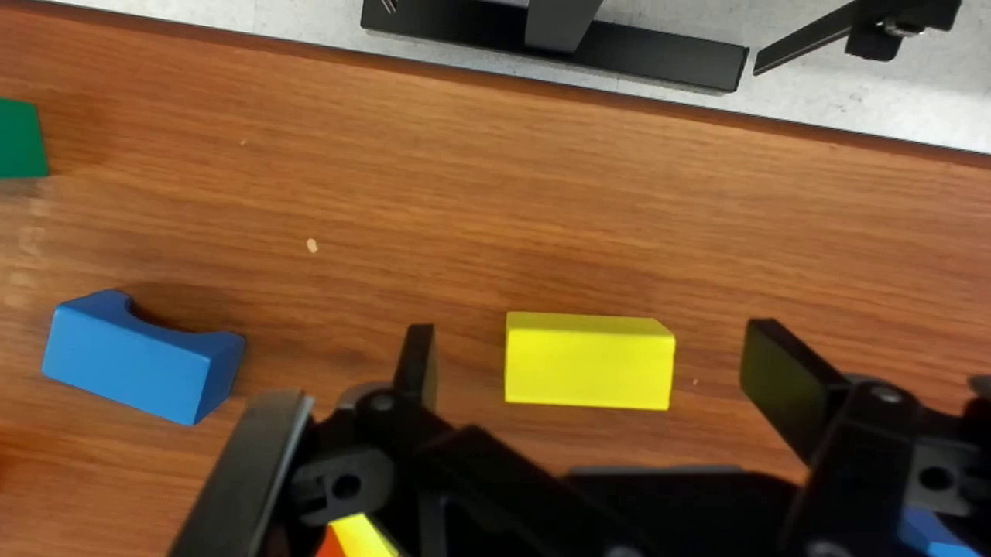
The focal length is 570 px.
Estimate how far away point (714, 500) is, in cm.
8.9
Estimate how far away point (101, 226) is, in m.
0.240
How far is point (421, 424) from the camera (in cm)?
10.5
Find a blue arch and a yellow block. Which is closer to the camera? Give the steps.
Blue arch: at (139, 360), depth ~ 21.7 cm
Yellow block: at (588, 363), depth ~ 17.0 cm
Compare the depths: 17.0 < 21.7
Closer: yellow block
